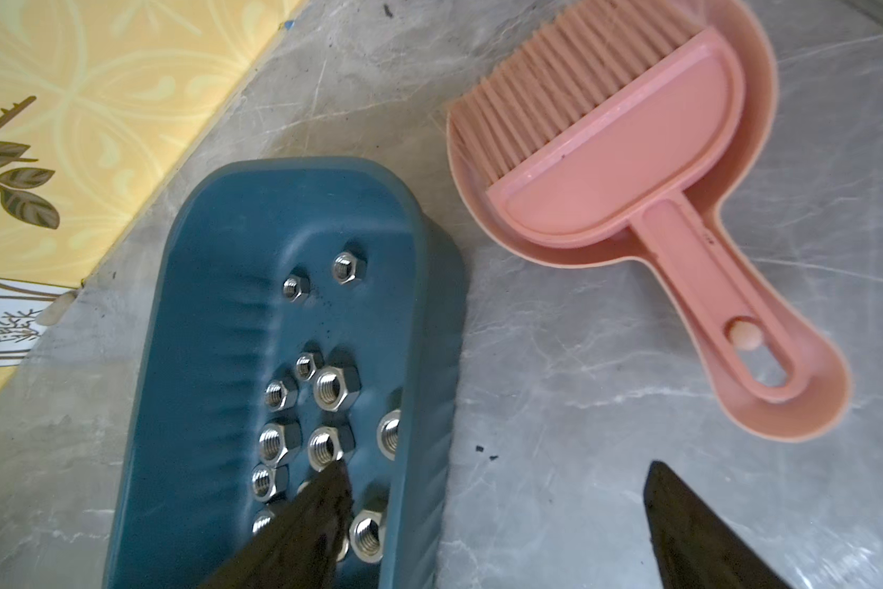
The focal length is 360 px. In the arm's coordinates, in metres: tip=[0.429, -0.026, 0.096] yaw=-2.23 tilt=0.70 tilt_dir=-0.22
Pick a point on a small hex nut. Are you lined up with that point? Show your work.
Small hex nut: pixel (337, 381)
Going straight down, the gripper lands at: (551, 412)
Error right in the picture ≈ -0.137 m
Error up in the picture ≈ 0.009 m
Picture right, in the arm's axes = (cos(yaw), sin(yaw)) = (cos(-2.23), sin(-2.23)) = (-0.612, -0.790)
Picture up, in the arm's axes = (-sin(yaw), cos(yaw)) = (0.790, -0.612)
Move = error right × picture right + error up × picture up = -0.137 × (-0.612, -0.790) + 0.009 × (0.790, -0.612) = (0.091, 0.103) m
Goal = tip + move = (0.429, -0.026) + (0.091, 0.103) = (0.520, 0.077) m
Length of the move = √(0.091² + 0.103²) = 0.137 m
Lined up (within 0.02 m)? 0.137 ≥ 0.02, so no
